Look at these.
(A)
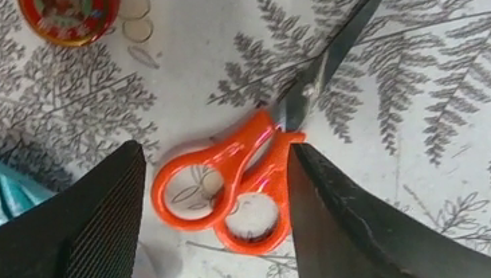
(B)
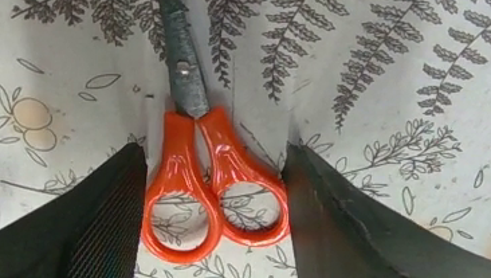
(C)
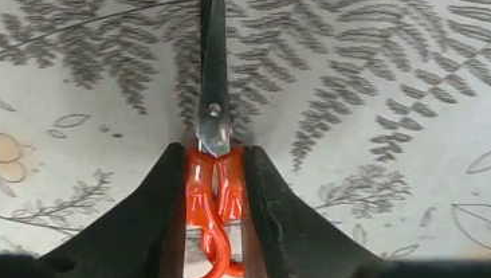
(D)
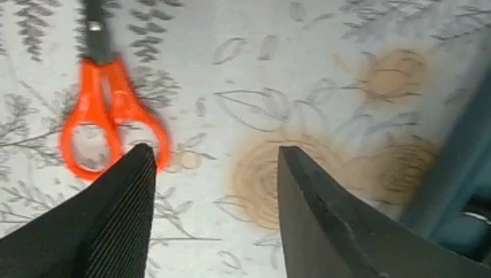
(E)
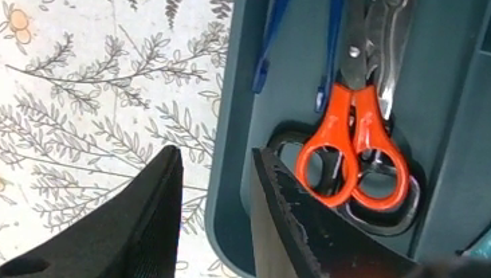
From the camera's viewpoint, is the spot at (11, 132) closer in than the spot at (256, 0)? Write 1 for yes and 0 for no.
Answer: 0
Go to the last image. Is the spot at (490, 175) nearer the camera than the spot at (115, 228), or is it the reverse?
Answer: The spot at (115, 228) is nearer.
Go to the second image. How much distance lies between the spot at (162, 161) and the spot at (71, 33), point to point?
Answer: Close to 0.041 meters.
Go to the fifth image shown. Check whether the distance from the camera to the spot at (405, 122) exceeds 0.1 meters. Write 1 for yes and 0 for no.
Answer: 1
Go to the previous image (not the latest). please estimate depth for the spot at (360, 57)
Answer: 0.191 meters or so.
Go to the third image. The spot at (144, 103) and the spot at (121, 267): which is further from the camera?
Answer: The spot at (144, 103) is farther.
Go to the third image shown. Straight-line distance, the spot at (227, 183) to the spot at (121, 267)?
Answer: About 0.081 meters.
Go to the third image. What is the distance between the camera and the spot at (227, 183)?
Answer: The camera is 0.154 meters from the spot at (227, 183).
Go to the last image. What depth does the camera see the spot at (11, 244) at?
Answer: Around 0.317 meters.
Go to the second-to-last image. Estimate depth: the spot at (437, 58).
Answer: Depth: 0.189 meters.
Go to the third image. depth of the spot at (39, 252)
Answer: Somewhere near 0.174 meters.
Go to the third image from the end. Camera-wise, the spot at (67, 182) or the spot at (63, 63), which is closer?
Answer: The spot at (63, 63) is closer to the camera.
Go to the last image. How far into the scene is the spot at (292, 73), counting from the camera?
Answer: It's about 0.223 meters away.
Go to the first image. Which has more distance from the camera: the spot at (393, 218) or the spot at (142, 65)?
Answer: The spot at (142, 65), it's more distant.
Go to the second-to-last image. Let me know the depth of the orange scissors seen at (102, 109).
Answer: Looks like 0.204 meters.
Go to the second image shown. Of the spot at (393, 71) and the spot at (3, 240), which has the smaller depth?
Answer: The spot at (3, 240) is closest.
